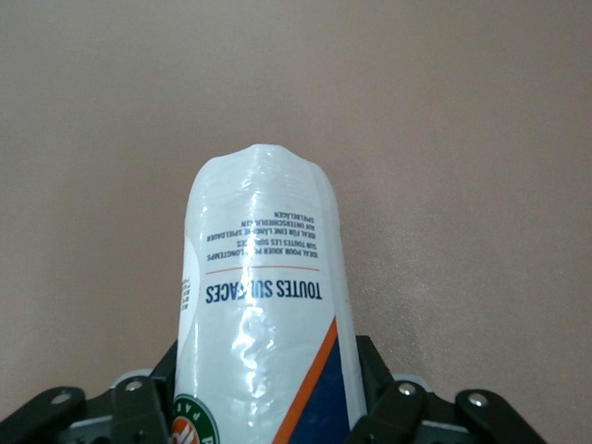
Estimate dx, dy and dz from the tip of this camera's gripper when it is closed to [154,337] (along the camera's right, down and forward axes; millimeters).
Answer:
(-72, 1, 39)

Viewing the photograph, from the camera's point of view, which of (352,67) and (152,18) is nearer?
(352,67)

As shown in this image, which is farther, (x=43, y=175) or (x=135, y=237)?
(x=43, y=175)

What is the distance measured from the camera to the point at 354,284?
7.61 inches

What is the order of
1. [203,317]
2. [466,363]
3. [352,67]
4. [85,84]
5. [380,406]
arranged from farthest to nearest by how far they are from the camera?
1. [85,84]
2. [352,67]
3. [466,363]
4. [203,317]
5. [380,406]

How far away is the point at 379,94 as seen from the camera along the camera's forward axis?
254 mm

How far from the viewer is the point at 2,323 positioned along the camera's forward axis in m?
0.230

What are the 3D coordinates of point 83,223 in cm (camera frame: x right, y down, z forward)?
(-15.5, -0.2, 25.6)

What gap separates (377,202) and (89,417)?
17.0cm

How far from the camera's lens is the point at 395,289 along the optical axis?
0.615ft

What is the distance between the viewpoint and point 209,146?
0.870 ft

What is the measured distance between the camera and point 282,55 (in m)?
0.298

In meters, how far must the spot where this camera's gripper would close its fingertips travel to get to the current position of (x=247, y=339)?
0.054

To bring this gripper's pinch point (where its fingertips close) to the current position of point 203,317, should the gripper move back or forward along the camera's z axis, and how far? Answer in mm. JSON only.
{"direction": "back", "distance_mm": 40}

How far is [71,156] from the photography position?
0.294 meters

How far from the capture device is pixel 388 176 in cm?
22.1

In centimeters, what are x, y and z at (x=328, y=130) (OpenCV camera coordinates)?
(2.1, -6.6, 24.8)

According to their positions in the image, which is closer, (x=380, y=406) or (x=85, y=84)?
(x=380, y=406)

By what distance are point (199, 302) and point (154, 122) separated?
0.706 feet

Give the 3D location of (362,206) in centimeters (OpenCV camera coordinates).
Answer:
(3.8, -1.1, 21.4)

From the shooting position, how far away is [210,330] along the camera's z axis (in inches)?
4.76

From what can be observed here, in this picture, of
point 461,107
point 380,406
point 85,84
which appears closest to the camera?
point 380,406

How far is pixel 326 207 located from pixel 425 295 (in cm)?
7.4

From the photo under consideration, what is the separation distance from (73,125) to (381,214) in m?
0.280

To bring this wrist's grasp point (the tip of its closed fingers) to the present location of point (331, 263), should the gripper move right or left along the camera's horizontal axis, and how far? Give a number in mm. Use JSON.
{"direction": "right", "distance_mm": 23}

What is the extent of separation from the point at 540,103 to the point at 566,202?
0.237 feet

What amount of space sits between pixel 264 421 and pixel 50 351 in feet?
0.579
